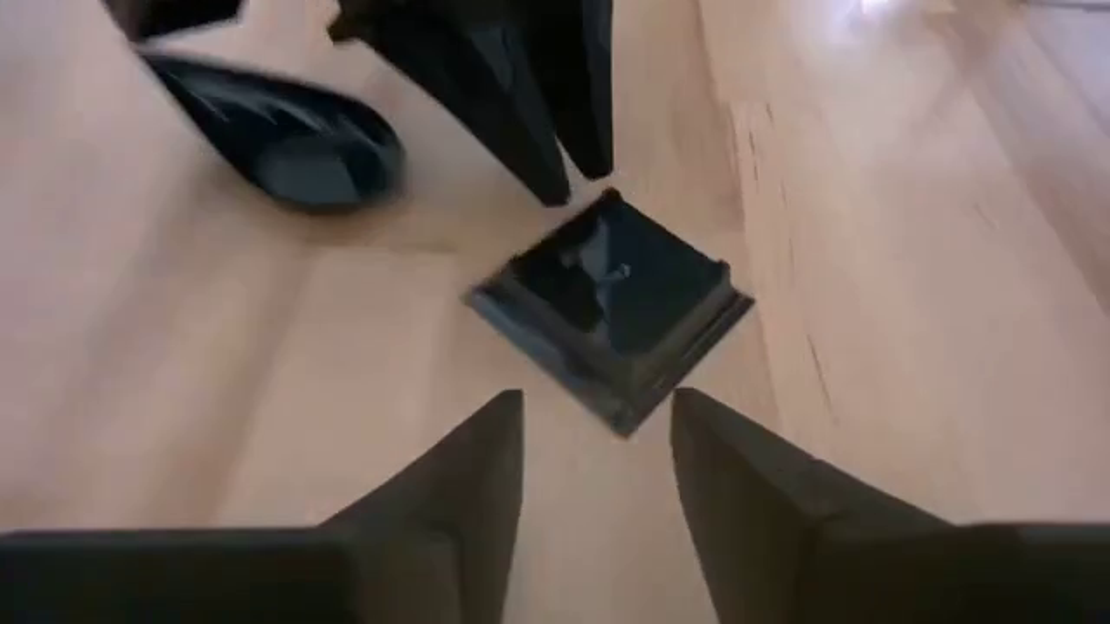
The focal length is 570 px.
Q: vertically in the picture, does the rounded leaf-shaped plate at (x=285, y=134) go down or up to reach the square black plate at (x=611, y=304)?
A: down
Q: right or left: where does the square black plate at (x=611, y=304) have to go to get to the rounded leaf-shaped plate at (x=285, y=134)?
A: left
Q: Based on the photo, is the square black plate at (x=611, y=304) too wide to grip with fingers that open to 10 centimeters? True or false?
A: false
